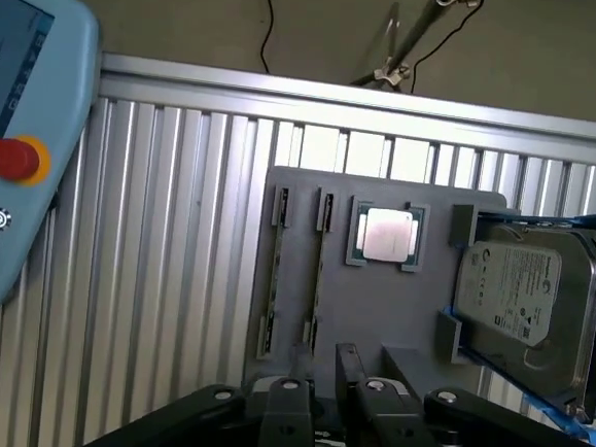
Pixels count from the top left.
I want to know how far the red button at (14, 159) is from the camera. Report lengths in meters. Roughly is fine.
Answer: ~0.28 m
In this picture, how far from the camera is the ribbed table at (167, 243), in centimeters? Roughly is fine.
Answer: ~35 cm
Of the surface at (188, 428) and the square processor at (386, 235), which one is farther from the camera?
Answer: the square processor at (386, 235)
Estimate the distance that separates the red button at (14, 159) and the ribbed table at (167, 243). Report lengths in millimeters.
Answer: ~127 mm
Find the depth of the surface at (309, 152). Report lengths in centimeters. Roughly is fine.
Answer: ~35 cm
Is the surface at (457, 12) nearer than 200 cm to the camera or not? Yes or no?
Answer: yes
